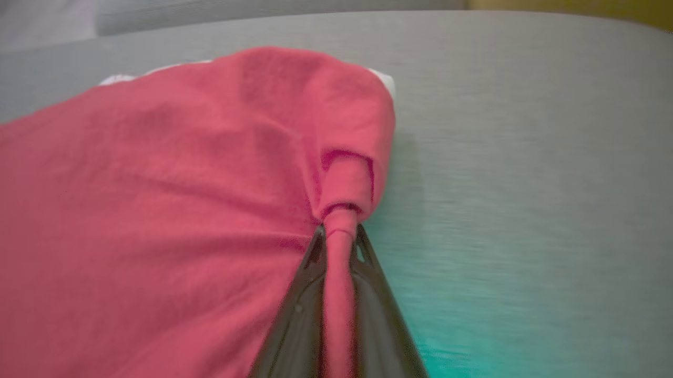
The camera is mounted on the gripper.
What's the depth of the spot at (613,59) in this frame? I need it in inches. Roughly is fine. 7 inches
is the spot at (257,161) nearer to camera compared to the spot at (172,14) yes
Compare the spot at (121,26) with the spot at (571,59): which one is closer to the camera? the spot at (571,59)
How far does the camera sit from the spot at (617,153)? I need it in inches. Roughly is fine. 5 inches
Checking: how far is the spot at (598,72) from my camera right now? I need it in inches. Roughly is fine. 7 inches
